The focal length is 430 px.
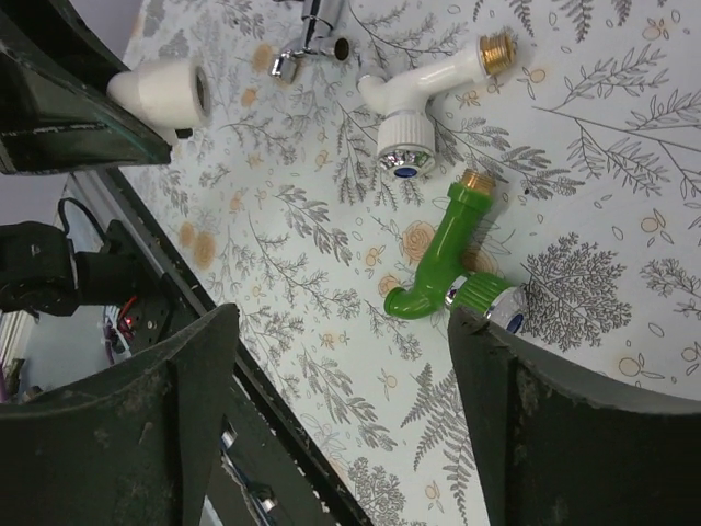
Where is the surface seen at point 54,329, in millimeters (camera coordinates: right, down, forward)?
(-478, 105, 689)

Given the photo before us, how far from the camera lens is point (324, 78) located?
36.0 cm

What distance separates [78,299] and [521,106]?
45.9cm

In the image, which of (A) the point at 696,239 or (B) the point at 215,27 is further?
(B) the point at 215,27

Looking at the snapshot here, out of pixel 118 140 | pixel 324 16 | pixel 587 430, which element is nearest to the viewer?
pixel 587 430

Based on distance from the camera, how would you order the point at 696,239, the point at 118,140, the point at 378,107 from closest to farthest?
1. the point at 696,239
2. the point at 118,140
3. the point at 378,107

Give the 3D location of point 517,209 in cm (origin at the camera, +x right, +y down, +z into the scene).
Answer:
(10.0, -3.3, 25.4)

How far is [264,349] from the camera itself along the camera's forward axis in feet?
1.254

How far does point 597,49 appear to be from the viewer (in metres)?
0.233

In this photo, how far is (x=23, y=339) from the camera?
2.528 ft

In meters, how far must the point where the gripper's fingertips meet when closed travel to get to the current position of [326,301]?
0.193

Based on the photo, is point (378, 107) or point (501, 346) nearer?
point (501, 346)

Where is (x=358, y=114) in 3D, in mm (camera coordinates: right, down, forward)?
(8, -117, 335)

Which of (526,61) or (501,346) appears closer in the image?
(501,346)

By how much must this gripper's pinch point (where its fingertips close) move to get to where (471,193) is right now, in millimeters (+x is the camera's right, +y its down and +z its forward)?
(73, -59, 99)

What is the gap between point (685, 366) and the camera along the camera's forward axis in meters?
0.201

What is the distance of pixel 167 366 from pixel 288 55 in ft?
1.120

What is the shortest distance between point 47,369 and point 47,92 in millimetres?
639

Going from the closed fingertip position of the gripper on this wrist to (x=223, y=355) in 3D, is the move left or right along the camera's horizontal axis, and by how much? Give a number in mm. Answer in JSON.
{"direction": "left", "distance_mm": 35}

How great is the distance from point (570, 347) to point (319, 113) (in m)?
0.261

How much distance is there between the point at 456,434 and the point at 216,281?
27.6 cm

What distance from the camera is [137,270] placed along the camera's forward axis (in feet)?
1.678

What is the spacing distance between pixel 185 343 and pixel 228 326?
0.029m

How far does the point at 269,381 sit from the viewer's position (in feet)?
1.252

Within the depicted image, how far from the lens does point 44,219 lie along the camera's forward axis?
724 mm

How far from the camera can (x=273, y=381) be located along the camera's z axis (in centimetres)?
37.2

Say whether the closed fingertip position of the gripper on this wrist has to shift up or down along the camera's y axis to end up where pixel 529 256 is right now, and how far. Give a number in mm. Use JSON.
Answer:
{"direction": "up", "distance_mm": 22}
